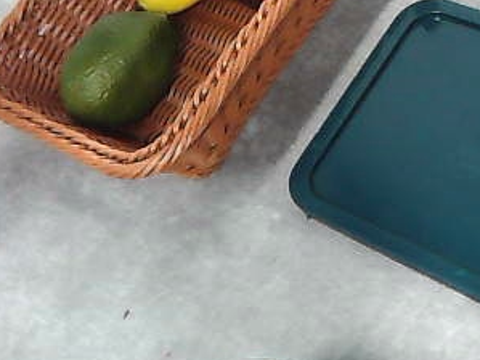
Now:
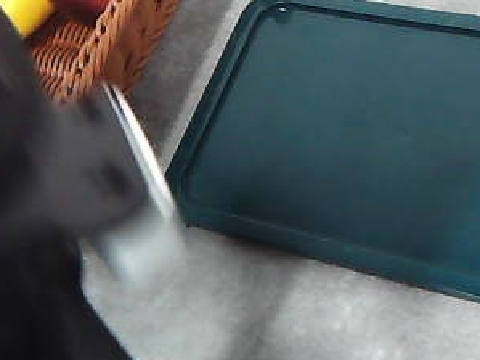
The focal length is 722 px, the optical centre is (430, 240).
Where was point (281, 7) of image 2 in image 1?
[435, 16]
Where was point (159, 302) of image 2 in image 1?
[268, 288]
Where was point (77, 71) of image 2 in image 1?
[234, 51]
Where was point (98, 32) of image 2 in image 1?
[259, 17]
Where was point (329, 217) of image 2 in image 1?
[448, 236]
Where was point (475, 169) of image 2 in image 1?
out of view
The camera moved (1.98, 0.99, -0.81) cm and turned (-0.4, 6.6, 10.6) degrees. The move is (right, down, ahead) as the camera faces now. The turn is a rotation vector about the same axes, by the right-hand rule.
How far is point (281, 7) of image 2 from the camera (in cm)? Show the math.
In image 1: (435, 16)
Lens distortion: small
With the camera's turn undone = (435, 16) rotated by (0.4, -6.6, -10.6) degrees = (310, 19)
Parallax in x = 310 − 281 = 29 px
Pixels from centre = 310 − 430 = -120 px
Depth = (focal length × move right − pixels from centre × move ahead) ÷ parallax = (722 × 1.98 − (-120) × (-0.81)) ÷ 29 = (1429.56 − 97.2) ÷ 29 = 1332.36 ÷ 29 = 45.9 cm
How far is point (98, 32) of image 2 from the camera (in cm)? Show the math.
In image 1: (259, 17)
Lens distortion: small
With the camera's turn undone = (259, 17) rotated by (0.4, -6.6, -10.6) degrees = (127, 47)
Parallax in x = 127 − 98 = 29 px
Pixels from centre = 127 − 430 = -303 px
Depth = (focal length × move right − pixels from centre × move ahead) ÷ parallax = (722 × 1.98 − (-303) × (-0.81)) ÷ 29 = (1429.56 − 245.43) ÷ 29 = 1184.13 ÷ 29 = 40.8 cm
